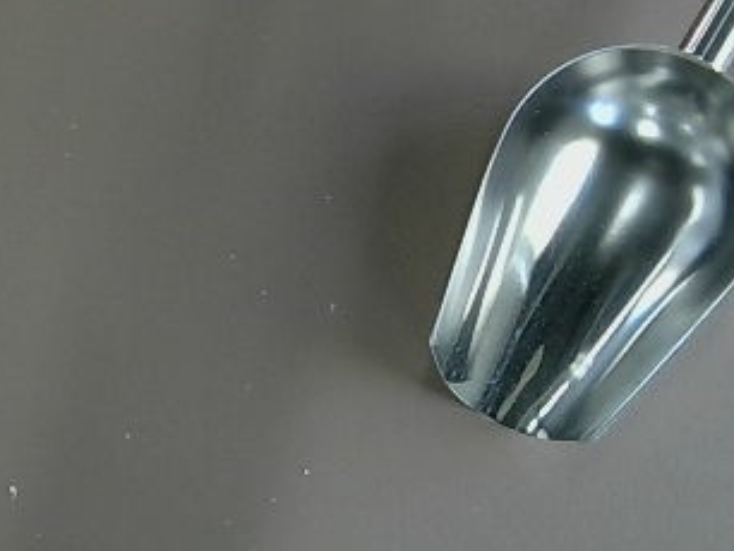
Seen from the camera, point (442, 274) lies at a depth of 43.2 centimetres.
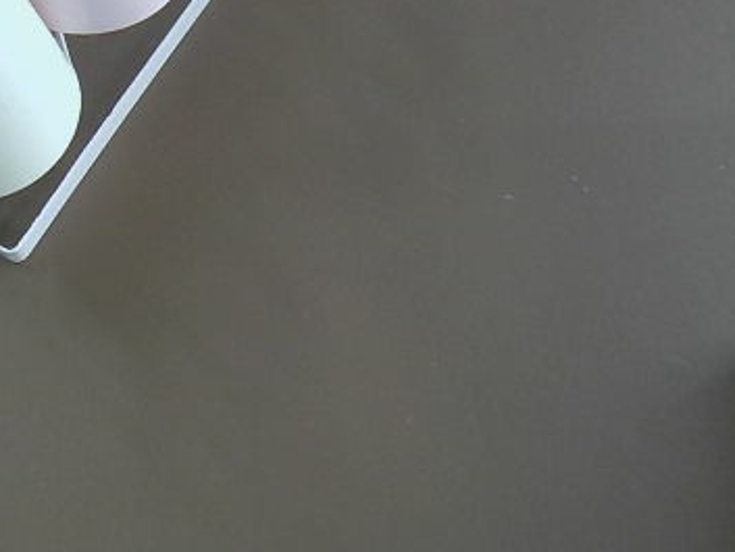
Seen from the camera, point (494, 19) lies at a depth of 47.4 centimetres.
